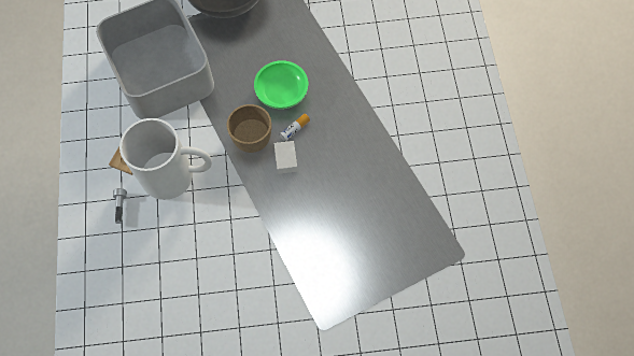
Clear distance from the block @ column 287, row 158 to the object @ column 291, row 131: 7 mm
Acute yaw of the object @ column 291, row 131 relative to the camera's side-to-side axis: 43°
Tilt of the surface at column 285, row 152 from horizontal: 0°
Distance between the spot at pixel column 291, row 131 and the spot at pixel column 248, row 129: 66 mm
